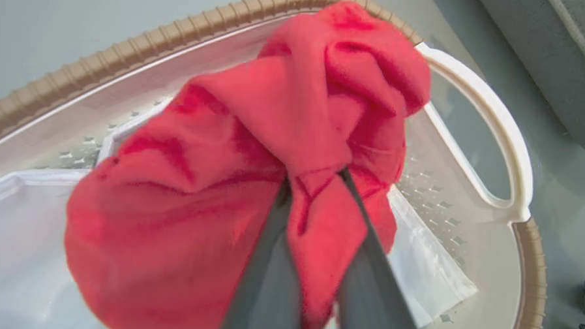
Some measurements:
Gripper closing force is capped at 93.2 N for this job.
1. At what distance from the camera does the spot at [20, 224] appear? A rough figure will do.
6 inches.
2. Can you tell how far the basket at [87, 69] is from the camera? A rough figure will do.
5 inches.
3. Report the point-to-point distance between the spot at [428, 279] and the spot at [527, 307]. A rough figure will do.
2 inches.
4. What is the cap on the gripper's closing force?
93.2 N
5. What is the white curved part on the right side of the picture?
It is a handle of the basket.
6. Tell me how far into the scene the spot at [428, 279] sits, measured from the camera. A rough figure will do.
8 inches.
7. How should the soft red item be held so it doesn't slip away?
Pinch a thick fold firmly
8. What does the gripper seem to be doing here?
Moving cloth at a laundry basket
